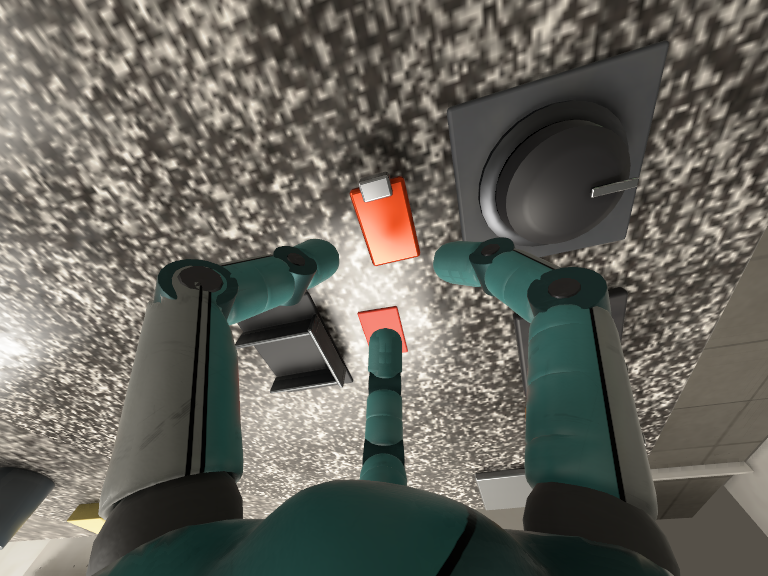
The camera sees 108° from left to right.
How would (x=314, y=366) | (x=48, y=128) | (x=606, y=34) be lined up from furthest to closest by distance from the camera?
(x=314, y=366) → (x=48, y=128) → (x=606, y=34)

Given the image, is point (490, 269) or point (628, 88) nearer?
point (490, 269)

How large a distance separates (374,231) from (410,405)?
269 millimetres

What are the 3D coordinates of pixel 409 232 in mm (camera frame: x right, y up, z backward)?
(18, 40, -199)

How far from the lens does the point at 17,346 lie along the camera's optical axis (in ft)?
1.08

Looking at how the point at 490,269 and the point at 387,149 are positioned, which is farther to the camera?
the point at 387,149

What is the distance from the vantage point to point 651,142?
0.641 ft

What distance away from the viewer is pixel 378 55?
17.3cm

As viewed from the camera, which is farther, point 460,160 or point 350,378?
point 350,378

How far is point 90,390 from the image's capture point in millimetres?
375

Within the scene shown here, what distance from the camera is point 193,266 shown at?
7.5cm

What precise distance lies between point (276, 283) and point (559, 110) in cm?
20.1

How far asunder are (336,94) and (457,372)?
11.81 inches

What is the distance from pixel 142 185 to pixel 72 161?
0.160ft

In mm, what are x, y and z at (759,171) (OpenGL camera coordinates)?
(274, 85, -204)

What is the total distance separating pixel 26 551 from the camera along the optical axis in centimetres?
317.1

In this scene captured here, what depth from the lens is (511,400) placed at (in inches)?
14.34

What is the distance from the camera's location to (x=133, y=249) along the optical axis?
0.25 metres

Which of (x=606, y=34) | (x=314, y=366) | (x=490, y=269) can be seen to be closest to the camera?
(x=490, y=269)

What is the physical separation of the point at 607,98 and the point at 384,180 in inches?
5.95

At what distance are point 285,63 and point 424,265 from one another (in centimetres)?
17.5

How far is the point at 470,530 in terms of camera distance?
2.6 centimetres

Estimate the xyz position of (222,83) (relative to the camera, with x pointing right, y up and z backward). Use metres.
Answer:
(-0.106, 0.134, -0.183)
